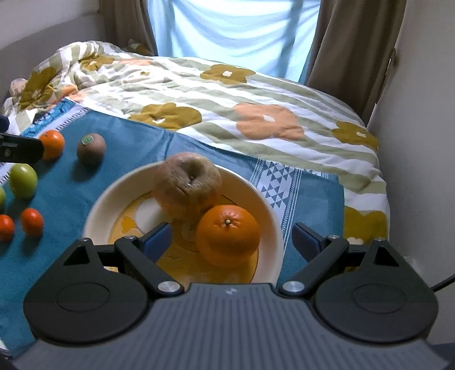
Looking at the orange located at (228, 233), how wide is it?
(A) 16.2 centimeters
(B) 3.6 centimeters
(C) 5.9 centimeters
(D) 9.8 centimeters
(C)
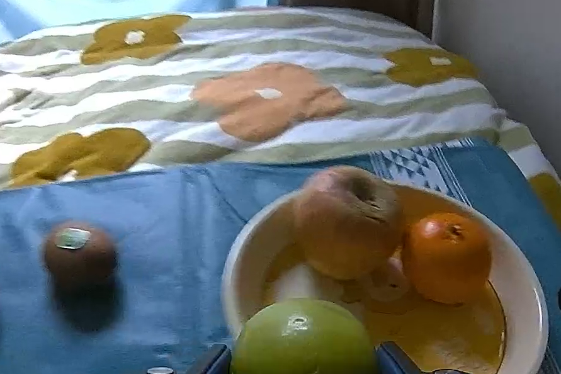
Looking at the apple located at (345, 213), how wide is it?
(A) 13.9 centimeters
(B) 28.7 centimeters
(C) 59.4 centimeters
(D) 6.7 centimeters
(D)
